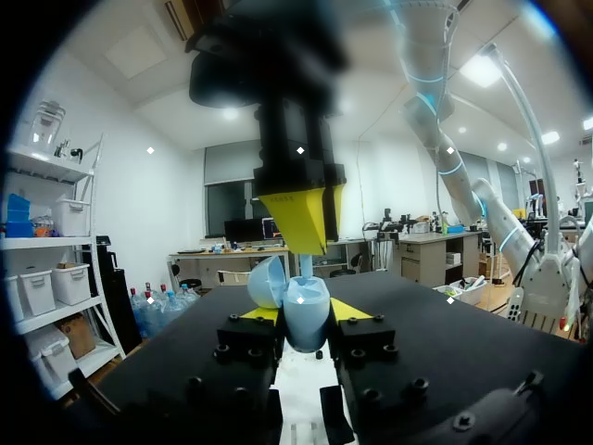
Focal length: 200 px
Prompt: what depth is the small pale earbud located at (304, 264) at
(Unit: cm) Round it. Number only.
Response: 12

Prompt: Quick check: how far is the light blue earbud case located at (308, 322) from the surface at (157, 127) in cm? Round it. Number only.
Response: 298

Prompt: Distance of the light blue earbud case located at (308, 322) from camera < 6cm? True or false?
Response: false

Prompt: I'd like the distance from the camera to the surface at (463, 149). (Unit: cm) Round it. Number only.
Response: 294

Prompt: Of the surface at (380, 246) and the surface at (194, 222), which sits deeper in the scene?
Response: surface at (194, 222)

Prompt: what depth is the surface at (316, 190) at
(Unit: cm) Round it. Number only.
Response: 8

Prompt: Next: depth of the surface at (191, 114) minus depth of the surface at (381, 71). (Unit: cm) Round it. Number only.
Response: 41

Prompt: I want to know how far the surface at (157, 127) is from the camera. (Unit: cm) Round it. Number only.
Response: 180

